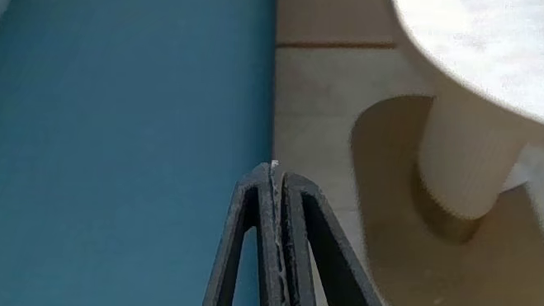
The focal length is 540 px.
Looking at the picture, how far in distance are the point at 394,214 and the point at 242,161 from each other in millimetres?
636

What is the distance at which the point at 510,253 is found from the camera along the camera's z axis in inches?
47.04

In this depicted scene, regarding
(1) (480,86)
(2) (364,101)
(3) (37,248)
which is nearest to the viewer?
(1) (480,86)

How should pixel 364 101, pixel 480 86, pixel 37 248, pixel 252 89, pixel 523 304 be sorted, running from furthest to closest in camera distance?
pixel 364 101, pixel 523 304, pixel 252 89, pixel 37 248, pixel 480 86

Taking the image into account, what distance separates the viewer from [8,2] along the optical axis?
1.02 metres

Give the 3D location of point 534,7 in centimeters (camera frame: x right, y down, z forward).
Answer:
(20.6, -11.3, 45.9)

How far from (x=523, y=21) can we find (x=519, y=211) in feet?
3.09

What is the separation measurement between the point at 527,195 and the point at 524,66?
1014 millimetres

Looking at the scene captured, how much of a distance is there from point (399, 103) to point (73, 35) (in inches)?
36.49

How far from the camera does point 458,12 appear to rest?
1.485 feet

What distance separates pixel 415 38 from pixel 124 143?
1.469 feet

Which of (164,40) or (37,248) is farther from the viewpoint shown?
(164,40)

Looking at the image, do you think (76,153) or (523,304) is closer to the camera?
(76,153)

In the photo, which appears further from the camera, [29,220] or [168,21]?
[168,21]

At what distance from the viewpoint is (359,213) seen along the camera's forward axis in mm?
1255

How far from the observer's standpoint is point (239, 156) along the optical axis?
2.391 feet

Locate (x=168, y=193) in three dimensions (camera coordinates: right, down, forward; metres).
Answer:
(-0.131, 0.051, 0.676)

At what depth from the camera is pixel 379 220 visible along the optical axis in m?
1.24

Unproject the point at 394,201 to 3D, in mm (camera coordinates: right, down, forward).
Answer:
(283, 115, 1282)

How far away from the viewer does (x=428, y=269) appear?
3.788ft

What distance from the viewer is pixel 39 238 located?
2.031 feet

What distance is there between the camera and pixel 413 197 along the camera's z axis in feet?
4.19

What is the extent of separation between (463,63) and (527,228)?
975 millimetres
